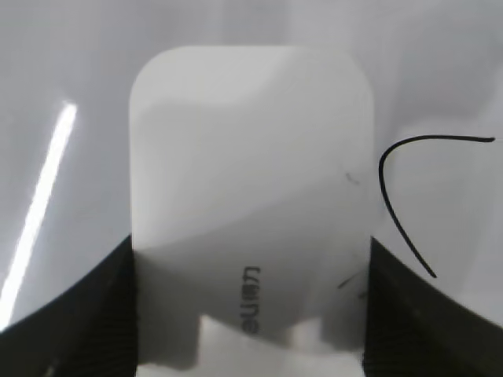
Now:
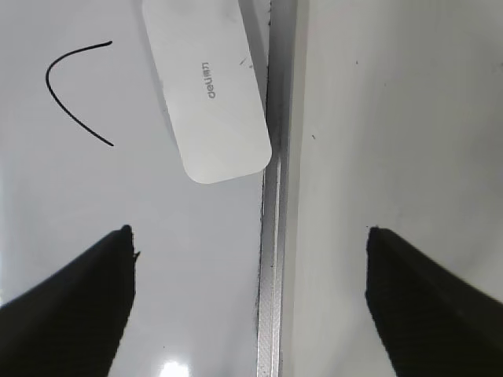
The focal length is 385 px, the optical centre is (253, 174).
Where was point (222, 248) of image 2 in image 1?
out of view
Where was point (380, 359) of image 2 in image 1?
out of view
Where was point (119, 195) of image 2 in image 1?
hidden
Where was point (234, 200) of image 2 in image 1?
out of view
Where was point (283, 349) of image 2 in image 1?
out of view
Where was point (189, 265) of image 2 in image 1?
out of view
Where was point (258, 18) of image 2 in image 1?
out of view
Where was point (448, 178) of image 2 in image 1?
out of view
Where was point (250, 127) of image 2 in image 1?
out of view
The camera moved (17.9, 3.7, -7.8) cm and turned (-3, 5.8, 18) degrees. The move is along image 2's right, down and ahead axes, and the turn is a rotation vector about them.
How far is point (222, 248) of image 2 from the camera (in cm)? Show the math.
Same point in image 1: out of view, so can't triangulate
Depth ≈ 31.2 cm
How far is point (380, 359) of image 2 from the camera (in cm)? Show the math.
Same point in image 1: out of view, so can't triangulate
Depth ≈ 33.5 cm
